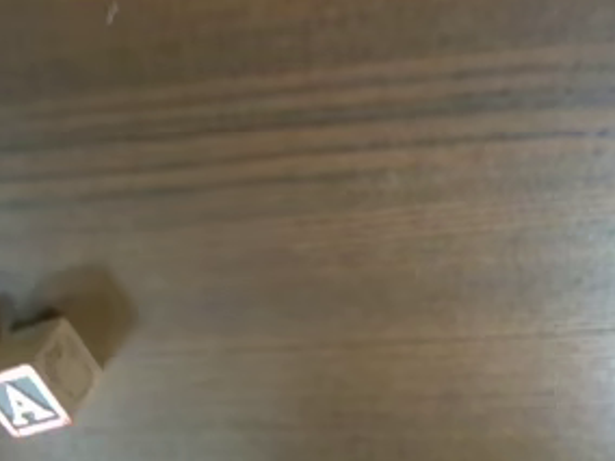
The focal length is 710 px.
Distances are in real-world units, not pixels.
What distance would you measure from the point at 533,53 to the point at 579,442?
0.15 metres

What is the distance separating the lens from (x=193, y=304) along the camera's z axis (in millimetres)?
261

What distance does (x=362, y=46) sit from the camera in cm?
20.9

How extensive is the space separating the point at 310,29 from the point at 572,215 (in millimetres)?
101

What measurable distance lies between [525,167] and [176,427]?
175mm

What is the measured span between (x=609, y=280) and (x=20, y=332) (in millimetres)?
219

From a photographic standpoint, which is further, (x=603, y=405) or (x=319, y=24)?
(x=603, y=405)

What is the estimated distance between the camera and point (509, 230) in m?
0.23

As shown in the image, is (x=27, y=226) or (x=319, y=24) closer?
(x=319, y=24)

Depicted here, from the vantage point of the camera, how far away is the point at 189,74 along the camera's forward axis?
0.22 m

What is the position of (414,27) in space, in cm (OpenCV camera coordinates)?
(3.1, -5.9, 20.5)

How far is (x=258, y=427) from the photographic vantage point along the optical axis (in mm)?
287

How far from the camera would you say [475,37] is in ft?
0.67

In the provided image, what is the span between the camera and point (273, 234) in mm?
242

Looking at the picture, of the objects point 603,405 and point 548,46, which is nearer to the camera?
point 548,46

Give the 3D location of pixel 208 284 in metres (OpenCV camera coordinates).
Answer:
(-0.036, 0.020, 0.255)

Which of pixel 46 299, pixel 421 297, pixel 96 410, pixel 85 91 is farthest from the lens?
pixel 96 410

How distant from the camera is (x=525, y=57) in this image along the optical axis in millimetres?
205

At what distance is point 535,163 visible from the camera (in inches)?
8.64

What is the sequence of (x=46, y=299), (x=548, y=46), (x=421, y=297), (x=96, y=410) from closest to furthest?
(x=548, y=46)
(x=421, y=297)
(x=46, y=299)
(x=96, y=410)

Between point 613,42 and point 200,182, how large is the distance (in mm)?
132

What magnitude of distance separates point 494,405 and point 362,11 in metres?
0.15

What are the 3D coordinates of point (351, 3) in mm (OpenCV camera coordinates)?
(12, -65, 204)
